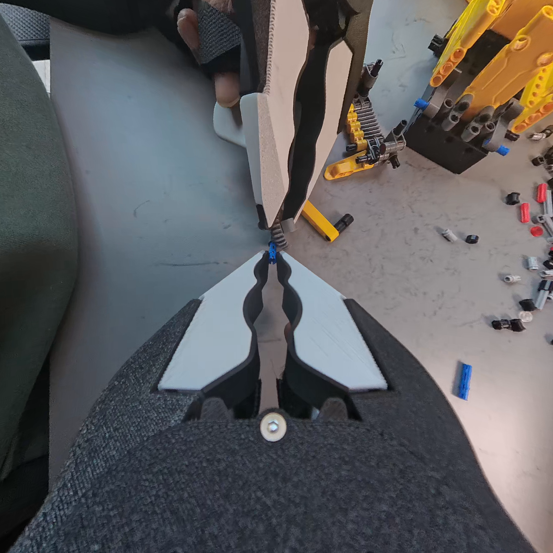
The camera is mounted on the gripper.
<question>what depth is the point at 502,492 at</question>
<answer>I'd estimate 0.157 m.</answer>
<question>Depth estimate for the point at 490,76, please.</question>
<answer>Close to 0.143 m.</answer>
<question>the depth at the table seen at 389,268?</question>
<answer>The table seen at 389,268 sits about 0.174 m away.</answer>
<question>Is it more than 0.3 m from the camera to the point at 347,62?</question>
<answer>no</answer>
